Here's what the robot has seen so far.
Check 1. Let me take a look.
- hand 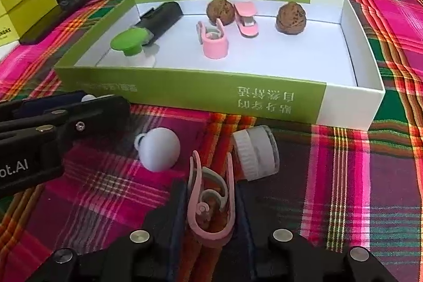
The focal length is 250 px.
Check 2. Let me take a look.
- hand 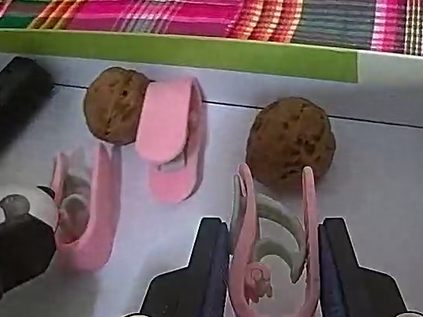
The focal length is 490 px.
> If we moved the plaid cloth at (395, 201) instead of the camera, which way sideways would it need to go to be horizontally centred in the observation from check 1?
Left.
